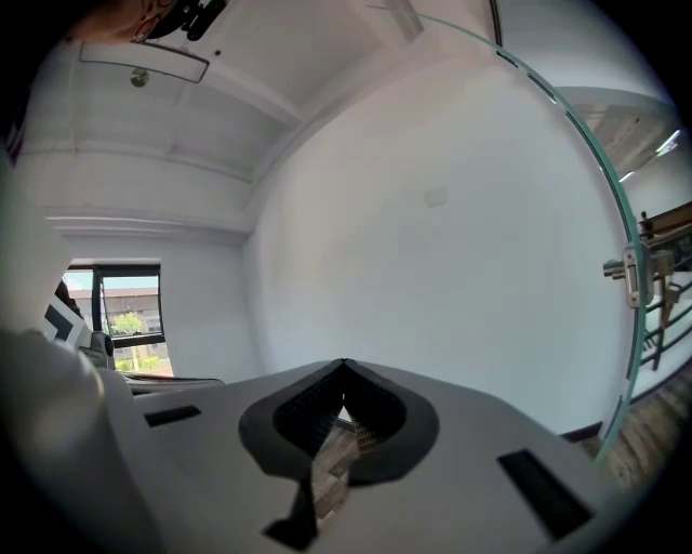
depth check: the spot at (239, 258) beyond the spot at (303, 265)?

Yep

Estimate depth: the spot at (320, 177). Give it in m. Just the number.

1.13

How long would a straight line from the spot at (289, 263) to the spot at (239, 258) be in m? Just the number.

1.18

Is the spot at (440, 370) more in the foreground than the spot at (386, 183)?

Yep

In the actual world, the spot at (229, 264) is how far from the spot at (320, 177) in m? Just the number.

1.65

